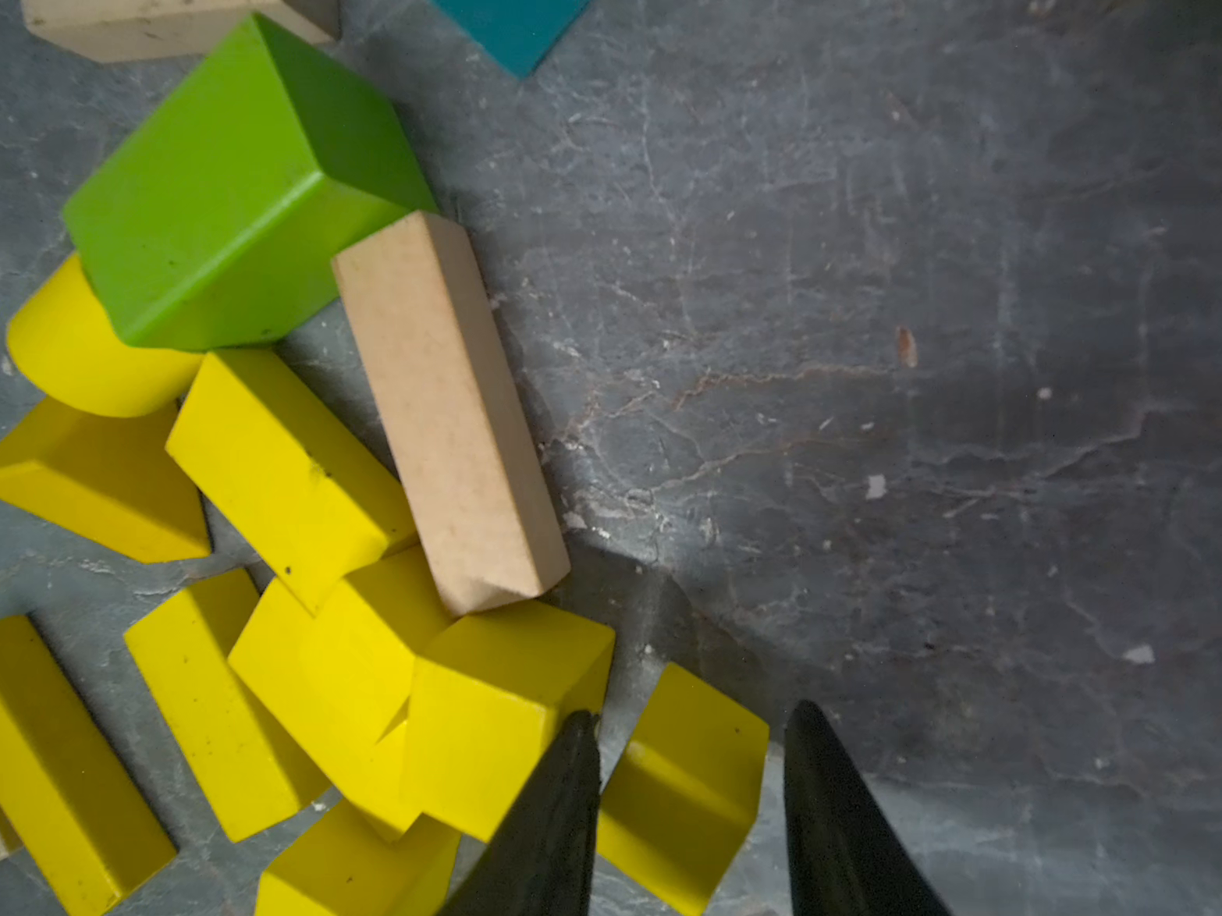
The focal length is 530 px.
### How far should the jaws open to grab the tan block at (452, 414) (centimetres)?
2.8 cm

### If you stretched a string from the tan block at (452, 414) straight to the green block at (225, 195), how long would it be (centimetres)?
5.2 cm

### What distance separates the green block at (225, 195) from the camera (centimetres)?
9.4 cm

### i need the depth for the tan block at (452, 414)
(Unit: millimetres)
107 mm

